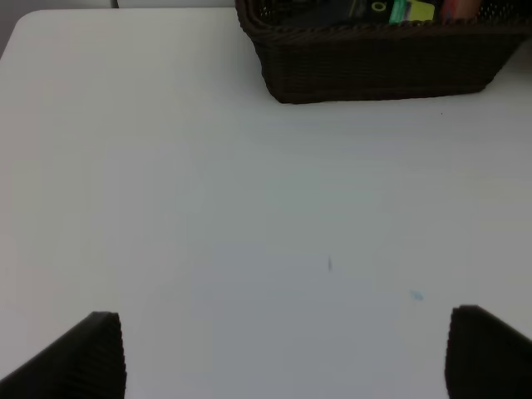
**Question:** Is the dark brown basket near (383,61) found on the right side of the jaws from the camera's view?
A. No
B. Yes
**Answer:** B. Yes

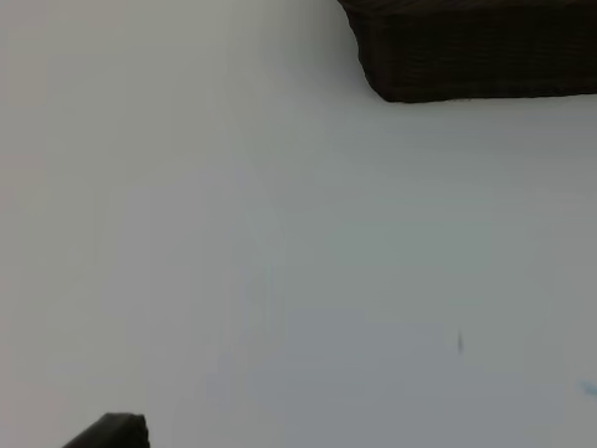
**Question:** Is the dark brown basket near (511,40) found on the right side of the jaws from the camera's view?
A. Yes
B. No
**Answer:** A. Yes

